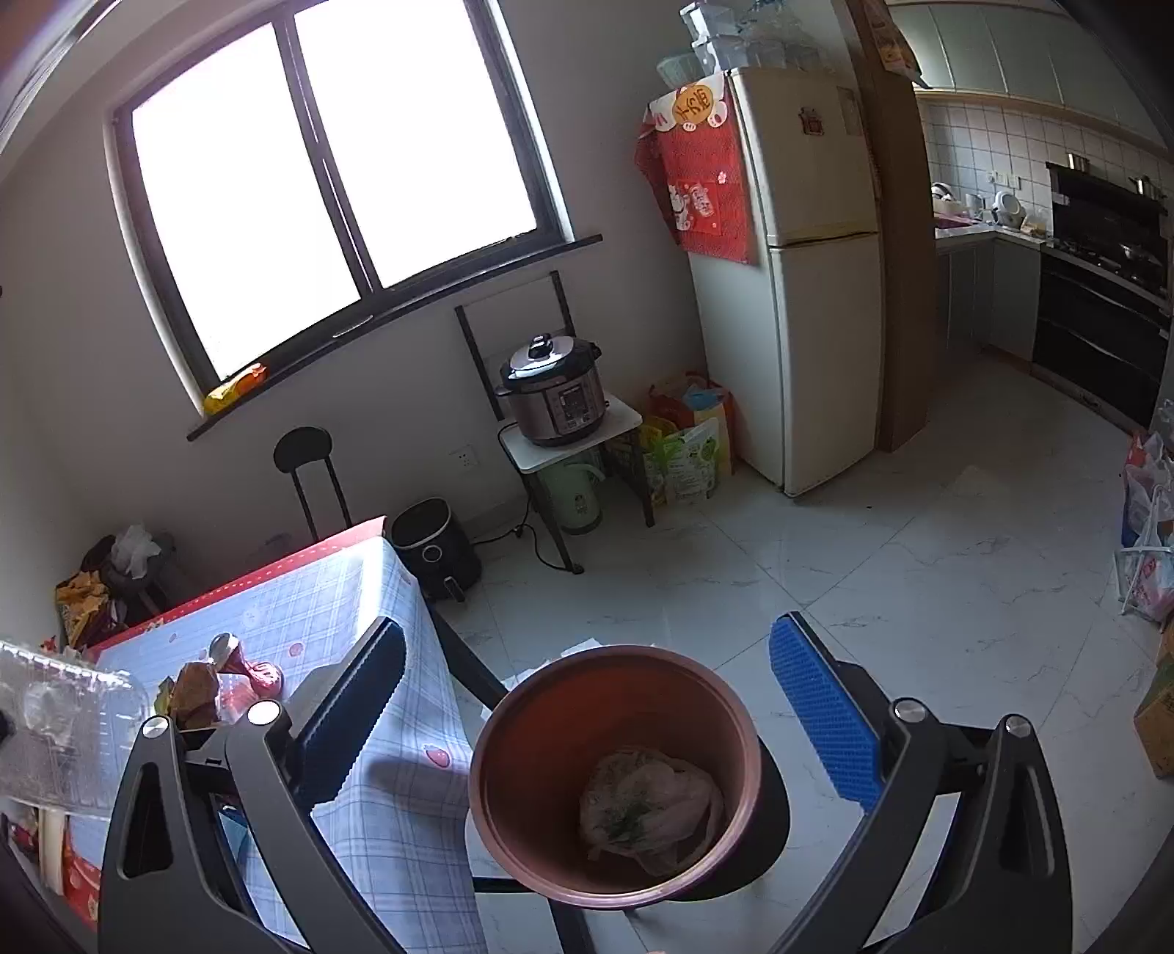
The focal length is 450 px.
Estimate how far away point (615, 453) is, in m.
1.630
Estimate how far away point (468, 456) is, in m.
1.598
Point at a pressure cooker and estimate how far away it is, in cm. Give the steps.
Position in the image: (552, 389)
Opposite edges: (544, 333), (555, 445)
Apparent size = sqrt((555 - 544)^2 + (445 - 333)^2) = 113 px
Real size ≈ 32.0 cm
Distance = focal length * real size / apparent size = 450 * 32.0 / 113 = 127.4 cm
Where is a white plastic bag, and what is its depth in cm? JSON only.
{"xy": [646, 803], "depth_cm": 44.7}
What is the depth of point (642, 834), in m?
0.425
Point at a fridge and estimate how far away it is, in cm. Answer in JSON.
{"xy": [792, 326], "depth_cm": 107.7}
